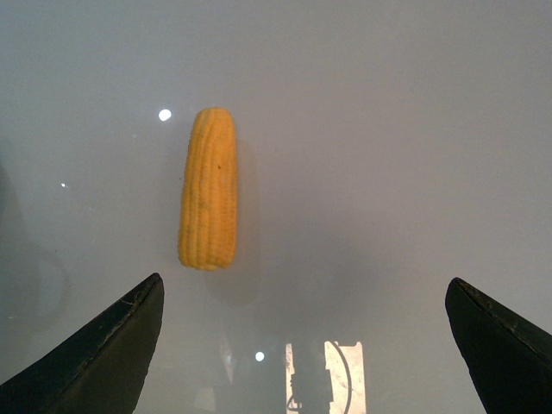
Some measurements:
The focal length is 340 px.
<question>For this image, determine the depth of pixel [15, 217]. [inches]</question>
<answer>Approximately 13.9in.</answer>
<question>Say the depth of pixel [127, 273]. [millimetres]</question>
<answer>Approximately 332mm.</answer>
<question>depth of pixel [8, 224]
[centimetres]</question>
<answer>Approximately 35.2cm.</answer>
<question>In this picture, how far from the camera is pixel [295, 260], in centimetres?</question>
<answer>Approximately 33.0cm.</answer>
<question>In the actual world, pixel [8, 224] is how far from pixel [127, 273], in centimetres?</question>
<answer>Approximately 14.2cm.</answer>
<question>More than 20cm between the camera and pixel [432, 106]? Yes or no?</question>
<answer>Yes.</answer>
